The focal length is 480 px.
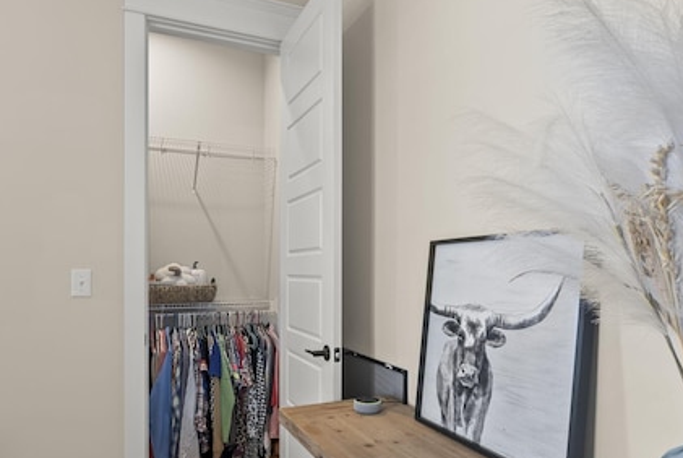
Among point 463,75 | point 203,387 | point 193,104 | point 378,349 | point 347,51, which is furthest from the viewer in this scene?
point 193,104

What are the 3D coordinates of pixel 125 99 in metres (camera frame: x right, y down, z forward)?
(-0.96, -0.56, 2.15)

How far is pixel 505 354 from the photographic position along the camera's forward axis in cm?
117

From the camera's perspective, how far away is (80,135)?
207cm

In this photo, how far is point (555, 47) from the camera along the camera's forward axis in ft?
3.78

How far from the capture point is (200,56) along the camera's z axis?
141 inches

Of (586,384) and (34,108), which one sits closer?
(586,384)

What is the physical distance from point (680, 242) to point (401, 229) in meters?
1.10

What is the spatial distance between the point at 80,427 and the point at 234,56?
2758 millimetres

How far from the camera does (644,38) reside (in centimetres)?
68

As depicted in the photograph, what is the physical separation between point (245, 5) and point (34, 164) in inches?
47.5

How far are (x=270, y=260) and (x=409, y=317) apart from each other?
207 centimetres

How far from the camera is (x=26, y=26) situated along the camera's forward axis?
6.62 feet

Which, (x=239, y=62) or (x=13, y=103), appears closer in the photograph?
(x=13, y=103)

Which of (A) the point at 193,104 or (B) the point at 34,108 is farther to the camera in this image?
(A) the point at 193,104

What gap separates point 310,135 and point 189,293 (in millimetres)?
1453

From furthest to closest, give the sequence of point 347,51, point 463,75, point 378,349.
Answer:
1. point 347,51
2. point 378,349
3. point 463,75

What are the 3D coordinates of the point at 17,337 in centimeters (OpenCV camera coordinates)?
(-134, 45, 190)

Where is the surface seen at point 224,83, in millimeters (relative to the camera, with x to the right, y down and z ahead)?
(-873, -1064, 3642)

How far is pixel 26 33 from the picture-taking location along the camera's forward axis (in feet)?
6.62

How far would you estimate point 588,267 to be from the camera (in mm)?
756

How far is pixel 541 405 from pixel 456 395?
0.92ft

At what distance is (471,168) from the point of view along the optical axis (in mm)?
1410
